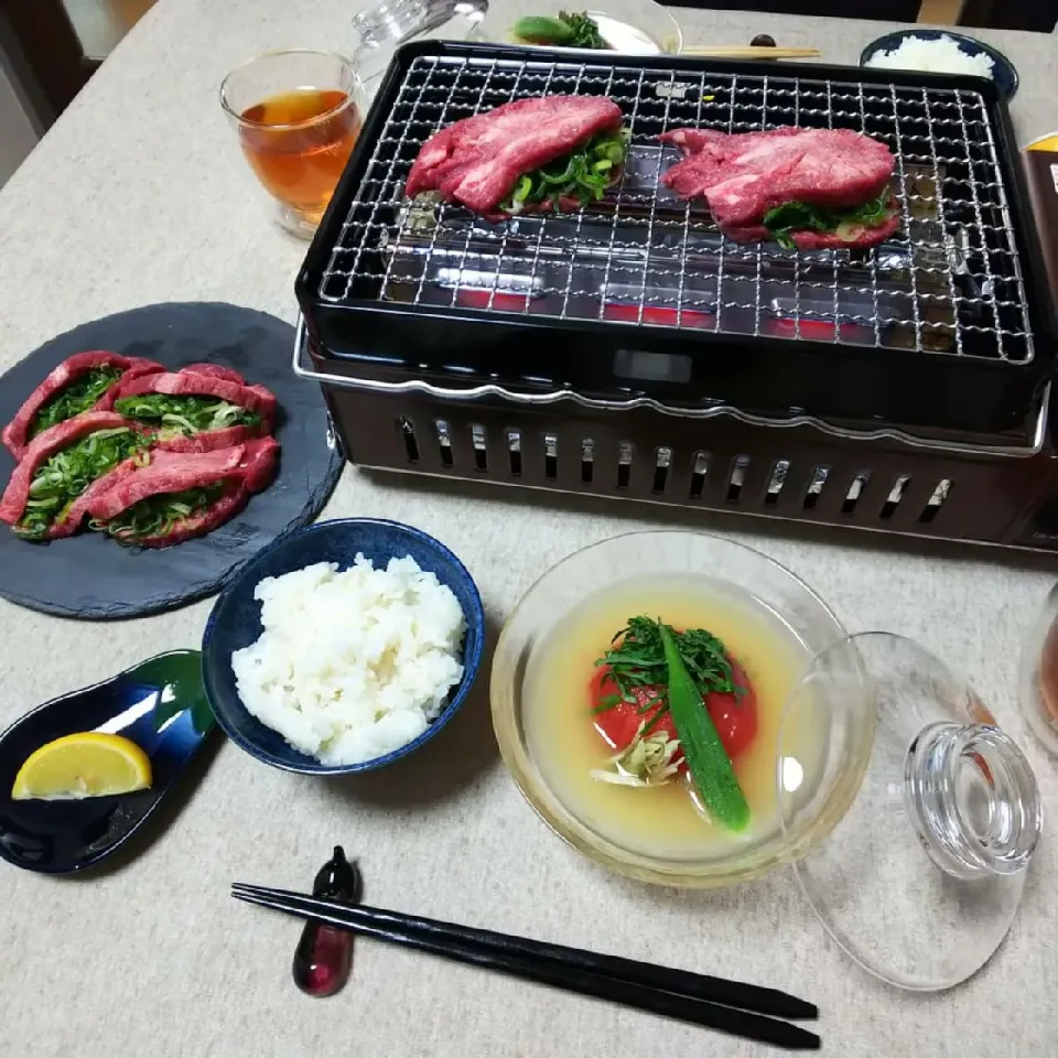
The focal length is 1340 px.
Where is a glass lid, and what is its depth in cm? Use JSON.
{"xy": [906, 811], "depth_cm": 51.6}
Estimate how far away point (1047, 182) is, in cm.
58.6
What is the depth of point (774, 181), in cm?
58.0
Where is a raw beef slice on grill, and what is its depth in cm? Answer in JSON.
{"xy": [780, 176], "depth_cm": 58.1}
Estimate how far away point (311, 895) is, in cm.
52.7
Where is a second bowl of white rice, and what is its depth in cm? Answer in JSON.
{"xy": [342, 646], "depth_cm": 53.9}
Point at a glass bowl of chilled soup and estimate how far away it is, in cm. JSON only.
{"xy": [669, 705], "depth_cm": 52.9}
